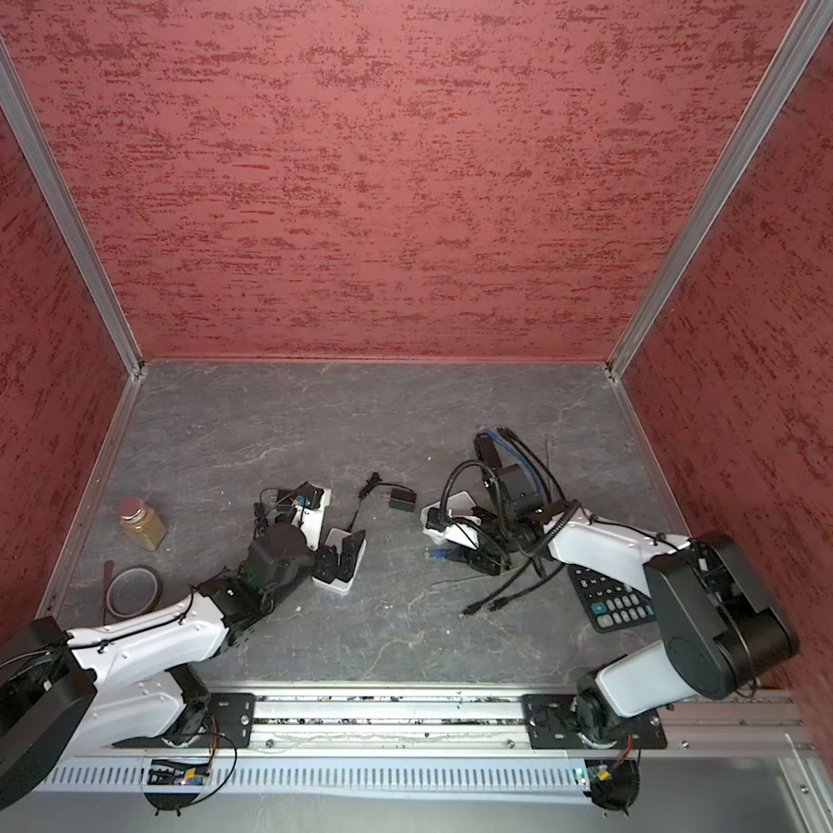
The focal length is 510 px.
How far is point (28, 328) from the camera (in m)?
0.88
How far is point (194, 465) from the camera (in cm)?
104.9
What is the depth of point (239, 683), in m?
0.80
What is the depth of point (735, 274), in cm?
90.8
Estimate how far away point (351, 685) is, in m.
0.79
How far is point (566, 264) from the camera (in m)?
1.06
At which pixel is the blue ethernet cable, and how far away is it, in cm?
(490, 433), 109.8 cm
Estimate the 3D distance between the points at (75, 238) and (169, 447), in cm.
44.9
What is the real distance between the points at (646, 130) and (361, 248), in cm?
53.0
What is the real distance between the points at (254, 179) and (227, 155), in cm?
5.8
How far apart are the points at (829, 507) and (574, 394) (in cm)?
52.5
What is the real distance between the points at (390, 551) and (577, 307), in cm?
70.3
